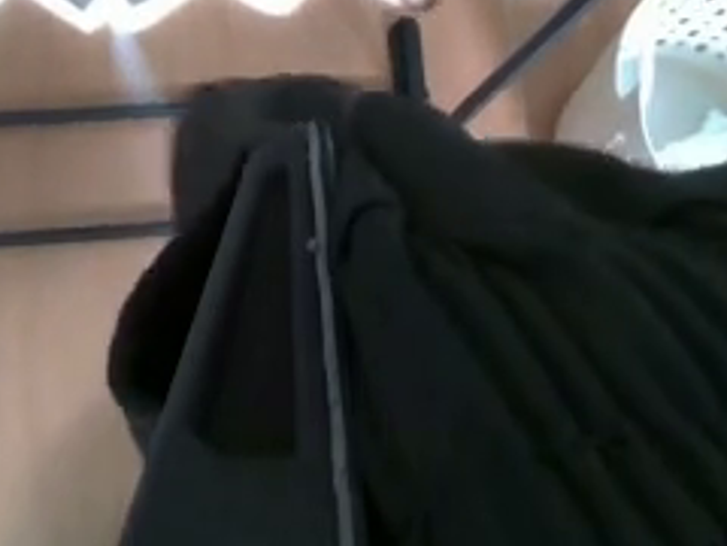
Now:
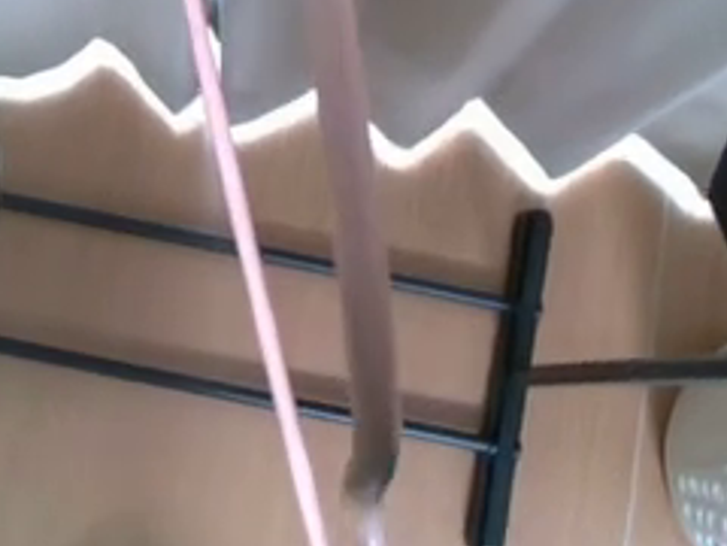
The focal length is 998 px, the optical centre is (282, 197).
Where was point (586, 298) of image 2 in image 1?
[460, 78]
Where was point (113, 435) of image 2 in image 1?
[106, 289]
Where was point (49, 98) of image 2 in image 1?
out of view
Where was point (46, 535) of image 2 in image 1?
[73, 384]
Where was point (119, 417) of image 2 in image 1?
[106, 273]
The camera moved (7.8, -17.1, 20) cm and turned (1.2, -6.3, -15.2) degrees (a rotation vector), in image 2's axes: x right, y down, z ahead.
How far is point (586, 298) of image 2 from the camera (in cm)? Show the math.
Match in image 1: (460, 78)
Lens distortion: small
With the camera's turn undone = (460, 78) rotated by (-1.2, 6.3, 15.2) degrees = (597, 163)
Disparity in y = 163 − 298 = -135 px
Pixels from centre = 163 − 197 = -34 px
Depth = (focal length × move down − pixels from centre × move ahead) ÷ disparity = (998 × (-17.1) − (-34) × 20) ÷ (-135) = (-17065.8 − (-680)) ÷ (-135) = -16385.8 ÷ (-135) = 121.4 cm
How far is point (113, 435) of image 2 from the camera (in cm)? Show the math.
Match in image 1: (106, 289)
Lens distortion: small
With the camera's turn undone = (106, 289) rotated by (-1.2, 6.3, 15.2) degrees = (196, 274)
Disparity in y = 274 − 435 = -161 px
Pixels from centre = 274 − 197 = 77 px
Depth = (focal length × move down − pixels from centre × move ahead) ÷ disparity = (998 × (-17.1) − 77 × 20) ÷ (-161) = (-17065.8 − 1540) ÷ (-161) = -18605.8 ÷ (-161) = 115.6 cm
